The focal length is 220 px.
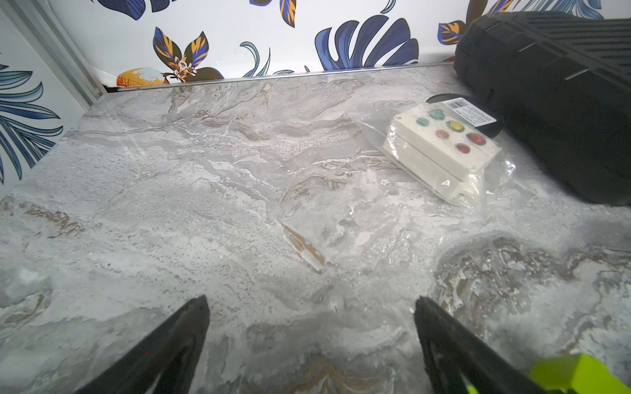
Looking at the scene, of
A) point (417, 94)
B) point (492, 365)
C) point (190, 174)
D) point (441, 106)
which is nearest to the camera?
point (492, 365)

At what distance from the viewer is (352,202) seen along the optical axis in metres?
0.206

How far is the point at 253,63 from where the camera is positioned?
1.311 ft

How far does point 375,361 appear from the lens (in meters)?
0.130

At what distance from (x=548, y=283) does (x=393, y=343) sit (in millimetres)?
122

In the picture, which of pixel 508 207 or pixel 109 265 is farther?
pixel 508 207

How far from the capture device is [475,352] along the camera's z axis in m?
0.065

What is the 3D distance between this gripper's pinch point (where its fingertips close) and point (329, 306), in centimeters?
6.2

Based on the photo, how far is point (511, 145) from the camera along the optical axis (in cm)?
25.1

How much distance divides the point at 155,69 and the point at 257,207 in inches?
14.13

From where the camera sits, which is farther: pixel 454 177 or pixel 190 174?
pixel 190 174

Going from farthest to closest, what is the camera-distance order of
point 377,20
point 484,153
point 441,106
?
point 377,20, point 441,106, point 484,153

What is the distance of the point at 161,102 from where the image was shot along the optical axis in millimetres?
335

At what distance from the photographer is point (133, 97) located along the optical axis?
0.348 meters

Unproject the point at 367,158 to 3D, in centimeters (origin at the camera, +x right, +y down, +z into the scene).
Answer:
(6.2, -2.9, 24.3)

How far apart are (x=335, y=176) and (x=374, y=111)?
0.131 meters

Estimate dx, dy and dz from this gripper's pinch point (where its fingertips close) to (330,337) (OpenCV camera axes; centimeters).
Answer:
(1.2, 3.8, 4.3)

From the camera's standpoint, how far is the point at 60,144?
272 millimetres

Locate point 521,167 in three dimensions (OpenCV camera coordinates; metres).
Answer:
(0.219, -0.018, 0.229)

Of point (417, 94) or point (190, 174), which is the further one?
point (417, 94)

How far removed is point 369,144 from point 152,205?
233 millimetres

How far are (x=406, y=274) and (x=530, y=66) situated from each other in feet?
0.834

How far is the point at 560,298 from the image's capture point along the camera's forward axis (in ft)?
0.492

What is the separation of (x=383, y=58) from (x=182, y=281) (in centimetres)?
45.2

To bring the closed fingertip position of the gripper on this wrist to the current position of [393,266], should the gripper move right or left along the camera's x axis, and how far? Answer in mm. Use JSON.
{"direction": "right", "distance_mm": 62}

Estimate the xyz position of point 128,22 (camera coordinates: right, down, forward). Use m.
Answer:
(-0.285, -0.239, 0.343)

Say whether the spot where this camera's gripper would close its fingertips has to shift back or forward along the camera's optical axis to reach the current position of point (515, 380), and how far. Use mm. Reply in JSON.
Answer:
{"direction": "back", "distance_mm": 39}
